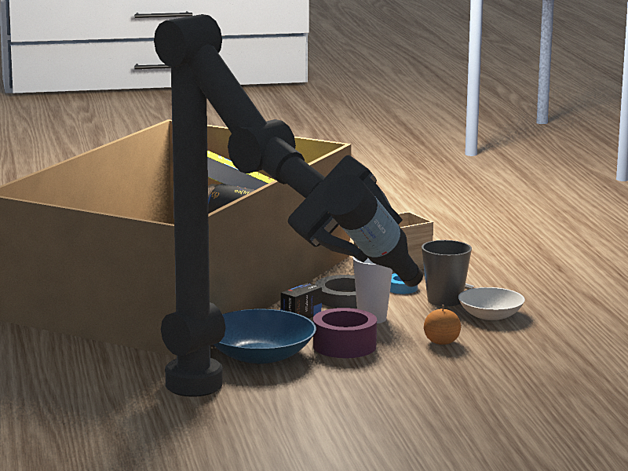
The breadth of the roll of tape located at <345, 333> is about 0.10 m.
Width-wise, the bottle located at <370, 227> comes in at 0.06 m.
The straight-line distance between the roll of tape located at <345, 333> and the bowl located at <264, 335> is 0.15 m.
